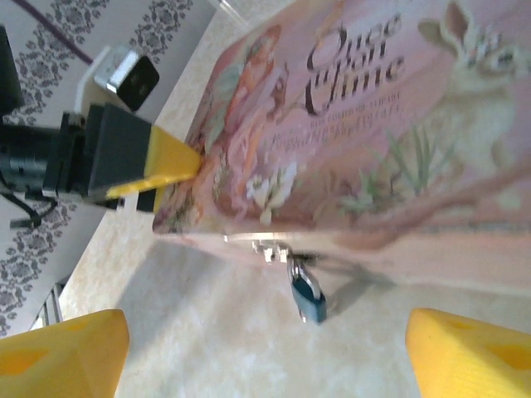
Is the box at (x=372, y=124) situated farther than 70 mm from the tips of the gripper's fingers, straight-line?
yes
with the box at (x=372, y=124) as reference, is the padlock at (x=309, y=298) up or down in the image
down
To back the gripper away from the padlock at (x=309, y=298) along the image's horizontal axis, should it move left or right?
left
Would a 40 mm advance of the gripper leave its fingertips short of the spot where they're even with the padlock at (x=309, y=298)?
yes
